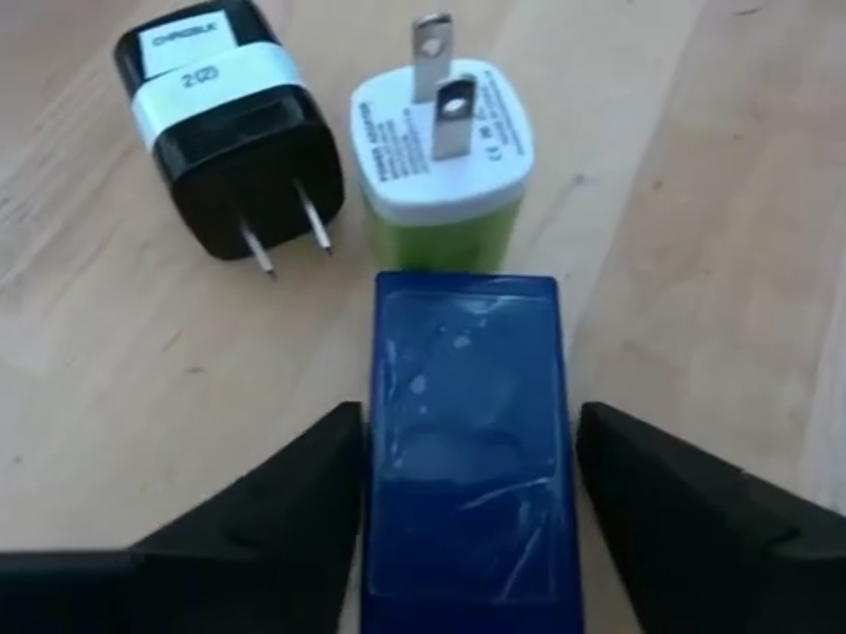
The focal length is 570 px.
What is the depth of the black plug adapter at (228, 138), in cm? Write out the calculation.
Actual span ≈ 2.8 cm
Edges: (158, 173), (311, 97)
Span in pixels = √((311 − 158)² + (173 − 97)²) = 171 px
Depth = focal length × actual span ÷ span in pixels = 570 × 2.8 ÷ 171 = 9.3 cm
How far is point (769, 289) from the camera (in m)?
0.103
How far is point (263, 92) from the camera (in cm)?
9.5
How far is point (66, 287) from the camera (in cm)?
10.4
